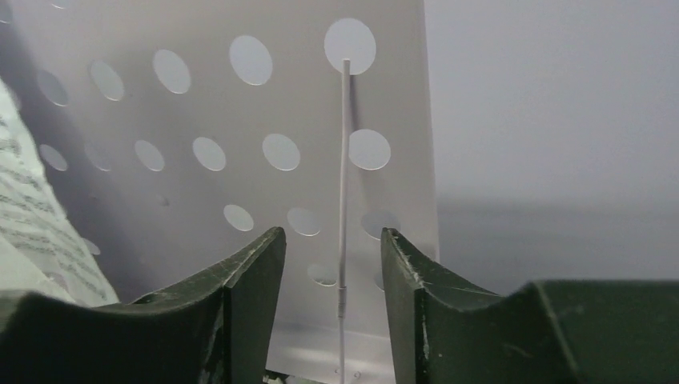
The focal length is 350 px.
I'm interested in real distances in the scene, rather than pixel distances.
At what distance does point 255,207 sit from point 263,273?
0.085 meters

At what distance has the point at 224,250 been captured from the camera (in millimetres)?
220

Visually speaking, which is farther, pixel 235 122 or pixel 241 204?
pixel 241 204

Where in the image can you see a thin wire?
(344, 200)

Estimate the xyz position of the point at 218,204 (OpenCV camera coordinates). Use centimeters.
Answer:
(-7.3, 0.8, 19.8)

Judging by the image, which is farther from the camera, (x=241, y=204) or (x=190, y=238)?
(x=190, y=238)

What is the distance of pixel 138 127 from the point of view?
18.2cm

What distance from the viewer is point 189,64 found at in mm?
150

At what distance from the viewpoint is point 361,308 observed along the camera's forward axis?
0.208 meters

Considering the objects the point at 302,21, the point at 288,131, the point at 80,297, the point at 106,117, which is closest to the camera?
the point at 302,21

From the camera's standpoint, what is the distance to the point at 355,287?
0.200 meters

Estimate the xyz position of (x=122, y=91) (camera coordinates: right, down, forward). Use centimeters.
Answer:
(-11.1, -4.9, 17.1)

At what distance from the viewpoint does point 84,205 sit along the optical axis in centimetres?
23.7

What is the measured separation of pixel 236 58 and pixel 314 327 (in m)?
0.175

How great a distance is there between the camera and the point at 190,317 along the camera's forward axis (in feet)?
0.197

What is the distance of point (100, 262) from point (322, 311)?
18.7 cm

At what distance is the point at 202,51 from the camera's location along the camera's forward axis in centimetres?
14.4

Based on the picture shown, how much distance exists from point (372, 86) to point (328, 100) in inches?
0.75
